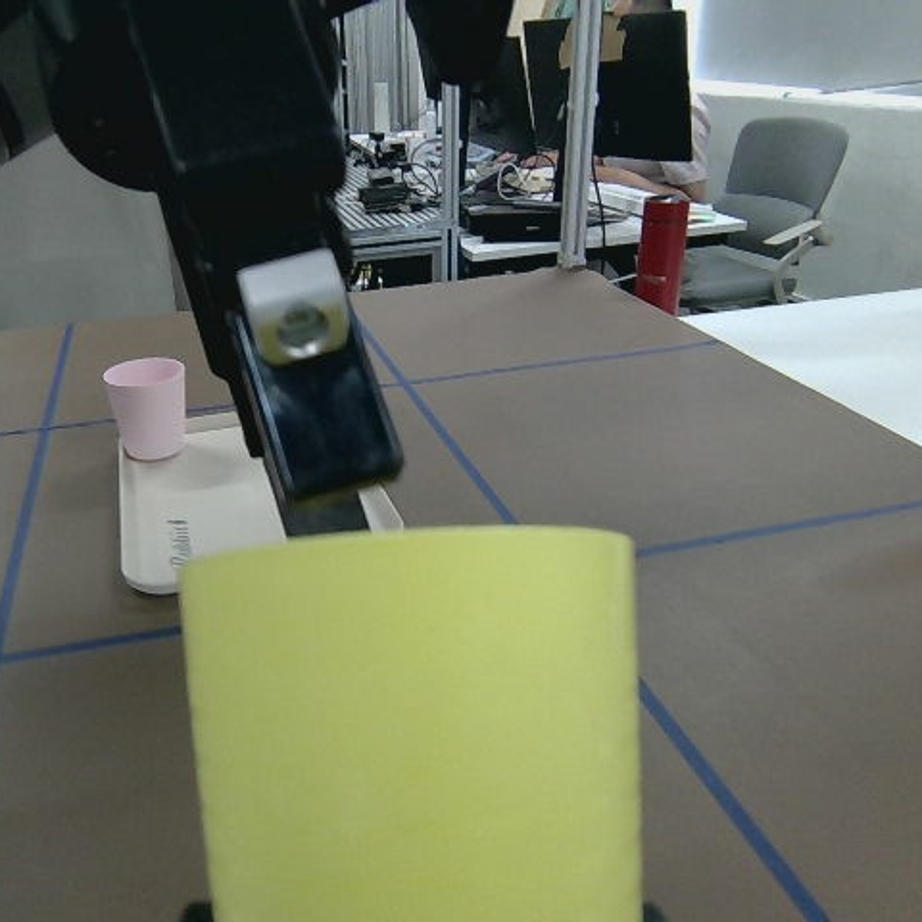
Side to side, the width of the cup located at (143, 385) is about 68 mm.
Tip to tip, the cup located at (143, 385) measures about 105 mm.
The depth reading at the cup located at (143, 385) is 882 mm.
